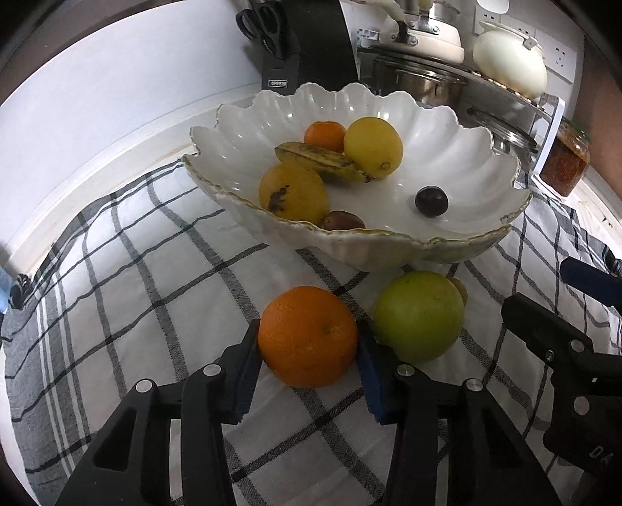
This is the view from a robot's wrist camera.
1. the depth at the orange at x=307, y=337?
About 92 millimeters.
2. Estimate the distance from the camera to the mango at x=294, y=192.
Approximately 131 millimeters.
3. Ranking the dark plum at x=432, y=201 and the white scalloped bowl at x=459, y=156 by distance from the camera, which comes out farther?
The more distant is the white scalloped bowl.
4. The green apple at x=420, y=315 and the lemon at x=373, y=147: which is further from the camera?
The lemon.
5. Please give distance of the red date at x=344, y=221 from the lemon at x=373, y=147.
Somewhere around 87 millimeters.
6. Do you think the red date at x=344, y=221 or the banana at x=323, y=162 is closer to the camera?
The red date is nearer the lens.
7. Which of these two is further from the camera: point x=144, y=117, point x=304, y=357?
The more distant is point x=144, y=117.
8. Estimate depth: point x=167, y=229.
190 millimeters from the camera.
